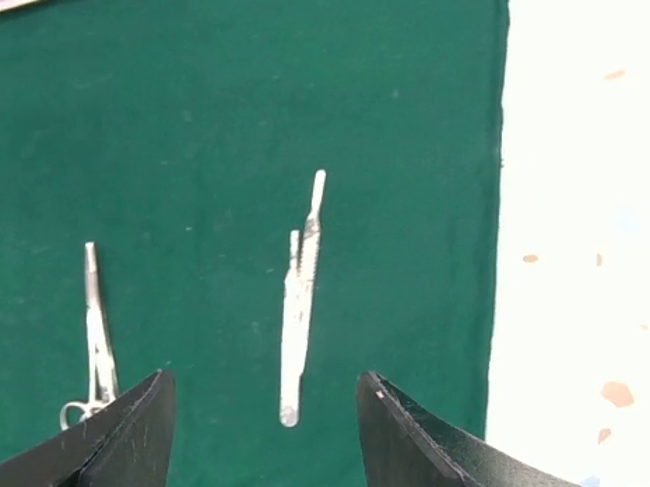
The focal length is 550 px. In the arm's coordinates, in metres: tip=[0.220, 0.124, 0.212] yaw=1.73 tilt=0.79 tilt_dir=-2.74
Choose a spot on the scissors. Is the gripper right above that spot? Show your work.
Scissors: pixel (101, 363)
Where the gripper would land: (342, 314)
Gap right in the image ≈ -0.166 m
Gap up in the image ≈ -0.038 m
Image right, in the arm's axes = (cos(yaw), sin(yaw)) = (cos(1.73), sin(1.73)) = (-0.159, 0.987)
Image up, in the arm's axes = (-sin(yaw), cos(yaw)) = (-0.987, -0.159)
Move = gap right × image right + gap up × image up = -0.166 × (-0.159, 0.987) + (-0.038) × (-0.987, -0.159) = (0.064, -0.158) m
New position = tip + move = (0.220, 0.124) + (0.064, -0.158) = (0.284, -0.034) m
Length of the move = √(0.064² + (-0.158)²) = 0.170 m
Lined up (within 0.02 m)? 0.170 ≥ 0.02, so no
